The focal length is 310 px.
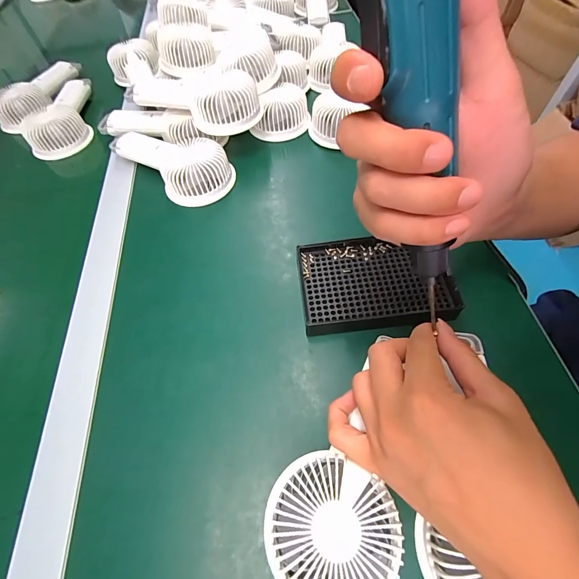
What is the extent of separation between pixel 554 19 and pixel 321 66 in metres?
1.373

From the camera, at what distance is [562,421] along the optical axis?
0.231 meters

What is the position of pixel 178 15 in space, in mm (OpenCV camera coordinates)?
(-167, -415, 472)

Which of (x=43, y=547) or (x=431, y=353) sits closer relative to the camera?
(x=431, y=353)

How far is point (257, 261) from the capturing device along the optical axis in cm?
46.7

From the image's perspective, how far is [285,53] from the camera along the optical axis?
479 millimetres

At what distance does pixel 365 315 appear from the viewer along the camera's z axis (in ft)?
0.923

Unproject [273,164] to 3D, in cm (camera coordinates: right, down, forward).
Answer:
(-2.1, -16.9, 42.1)

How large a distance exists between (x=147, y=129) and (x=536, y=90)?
1.596 meters

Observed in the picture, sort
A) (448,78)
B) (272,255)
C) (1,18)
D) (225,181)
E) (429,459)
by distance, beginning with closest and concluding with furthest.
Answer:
(448,78) → (429,459) → (225,181) → (272,255) → (1,18)

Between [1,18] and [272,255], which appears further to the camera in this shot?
[1,18]

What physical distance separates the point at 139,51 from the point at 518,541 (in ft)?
2.373

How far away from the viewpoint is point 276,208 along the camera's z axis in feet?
1.236

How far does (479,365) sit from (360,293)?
0.404ft

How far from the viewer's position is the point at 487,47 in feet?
0.449

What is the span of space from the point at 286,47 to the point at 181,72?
0.586 ft

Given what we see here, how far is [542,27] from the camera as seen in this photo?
47.22 inches

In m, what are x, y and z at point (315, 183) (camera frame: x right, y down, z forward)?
(0.033, -0.134, 0.395)

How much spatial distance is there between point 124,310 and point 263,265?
0.199 meters

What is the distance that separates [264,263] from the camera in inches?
18.40

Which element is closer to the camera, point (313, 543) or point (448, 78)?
point (448, 78)

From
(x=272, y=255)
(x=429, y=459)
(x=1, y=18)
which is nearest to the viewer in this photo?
(x=429, y=459)

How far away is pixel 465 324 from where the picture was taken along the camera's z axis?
27.7cm
